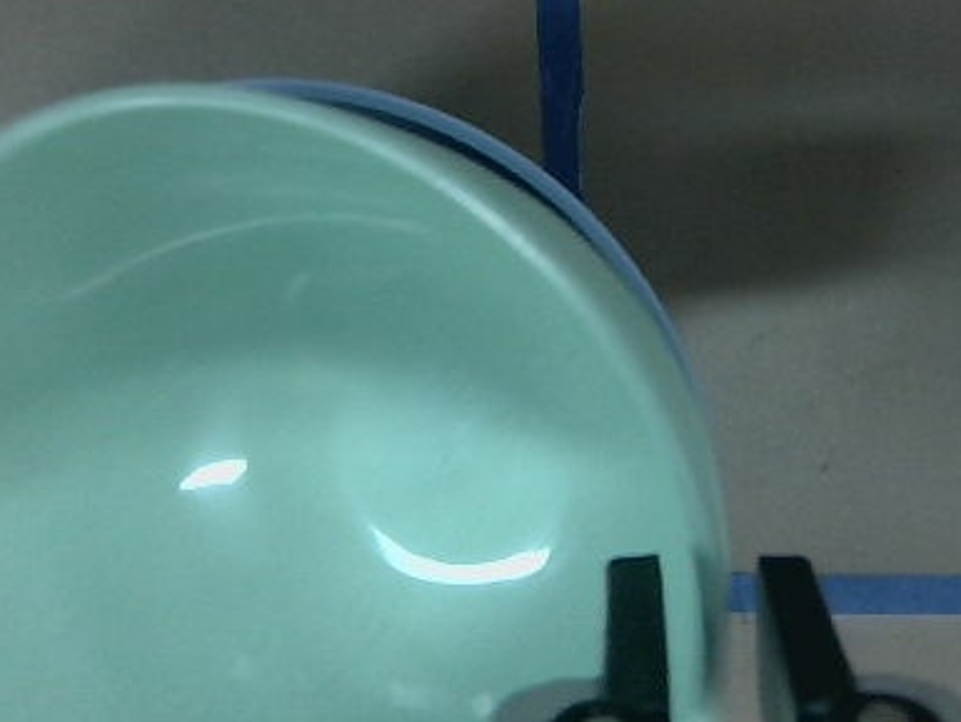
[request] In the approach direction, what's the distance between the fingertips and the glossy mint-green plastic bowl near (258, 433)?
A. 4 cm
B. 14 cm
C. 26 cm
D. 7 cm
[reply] D.
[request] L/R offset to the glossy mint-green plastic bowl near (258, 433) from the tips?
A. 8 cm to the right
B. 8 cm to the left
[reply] B.
